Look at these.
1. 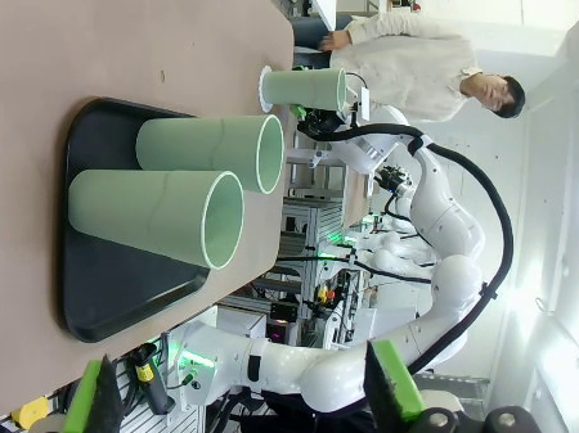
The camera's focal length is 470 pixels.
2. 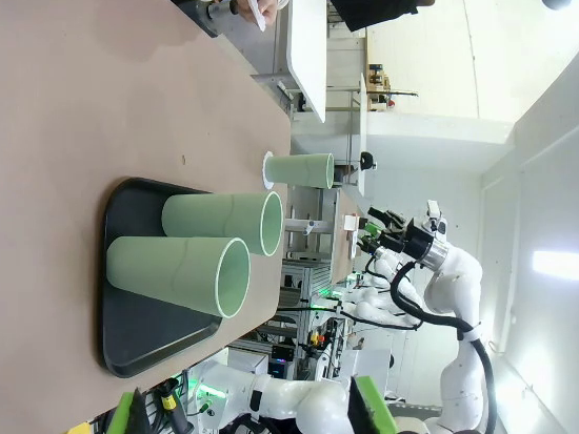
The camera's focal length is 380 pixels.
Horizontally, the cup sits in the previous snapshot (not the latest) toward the left.
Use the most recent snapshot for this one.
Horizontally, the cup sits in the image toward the left.
